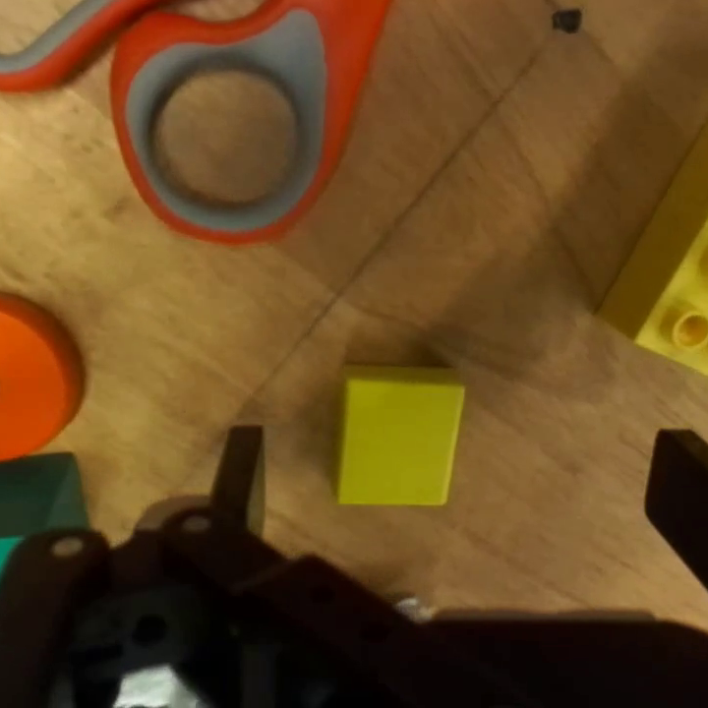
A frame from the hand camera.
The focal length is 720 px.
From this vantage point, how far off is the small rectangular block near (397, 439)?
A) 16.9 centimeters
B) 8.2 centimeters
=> A
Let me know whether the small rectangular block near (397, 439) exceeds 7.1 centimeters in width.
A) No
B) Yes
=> A
